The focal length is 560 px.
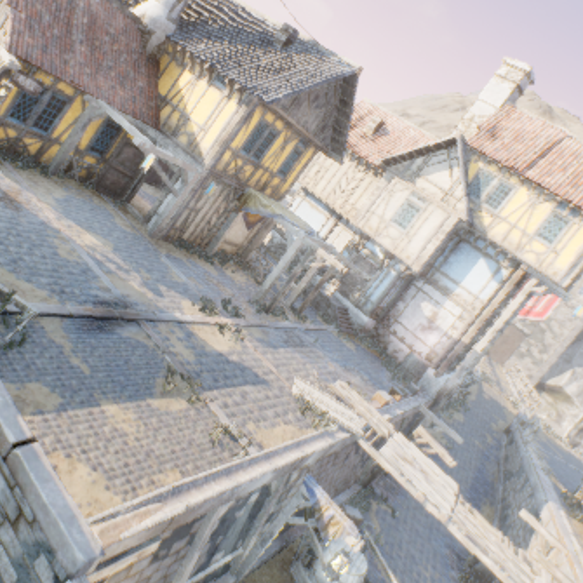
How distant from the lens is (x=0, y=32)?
527 inches

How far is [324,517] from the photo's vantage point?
12239mm

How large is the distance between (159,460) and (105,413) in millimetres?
1118

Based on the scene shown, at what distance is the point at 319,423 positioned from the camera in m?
14.6

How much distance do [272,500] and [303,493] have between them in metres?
0.73

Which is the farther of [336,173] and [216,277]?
[336,173]

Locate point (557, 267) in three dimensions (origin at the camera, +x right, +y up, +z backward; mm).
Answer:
(10582, 1246, -23909)

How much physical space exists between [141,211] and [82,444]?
13533 millimetres

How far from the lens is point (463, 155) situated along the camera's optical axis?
2510 centimetres

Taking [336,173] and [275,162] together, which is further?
[336,173]

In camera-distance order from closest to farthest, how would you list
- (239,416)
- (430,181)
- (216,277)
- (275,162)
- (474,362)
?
(239,416) → (216,277) → (275,162) → (430,181) → (474,362)

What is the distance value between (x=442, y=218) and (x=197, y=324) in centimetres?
1448

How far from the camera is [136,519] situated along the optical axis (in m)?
7.74

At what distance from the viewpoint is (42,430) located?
25.6 feet

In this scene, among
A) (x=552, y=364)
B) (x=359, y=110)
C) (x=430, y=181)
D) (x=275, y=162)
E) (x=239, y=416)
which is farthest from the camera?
(x=552, y=364)

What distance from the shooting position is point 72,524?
6.93m

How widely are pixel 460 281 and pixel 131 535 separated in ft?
69.0

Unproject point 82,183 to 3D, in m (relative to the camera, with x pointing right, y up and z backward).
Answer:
(-7.27, 3.77, -18.33)

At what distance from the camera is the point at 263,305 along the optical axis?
2004 cm

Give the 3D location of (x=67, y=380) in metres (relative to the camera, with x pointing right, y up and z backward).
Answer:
(-3.66, -1.38, -9.06)

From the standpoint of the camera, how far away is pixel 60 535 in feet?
22.3

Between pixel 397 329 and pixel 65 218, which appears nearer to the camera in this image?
pixel 65 218

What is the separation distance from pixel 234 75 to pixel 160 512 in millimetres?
13645
